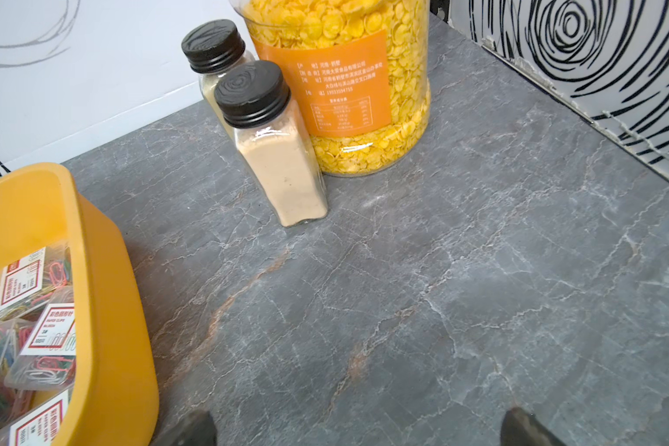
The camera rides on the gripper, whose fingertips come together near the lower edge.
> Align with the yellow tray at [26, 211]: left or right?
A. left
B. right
A
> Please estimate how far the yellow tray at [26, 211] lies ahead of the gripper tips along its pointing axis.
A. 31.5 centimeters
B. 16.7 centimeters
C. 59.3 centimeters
B
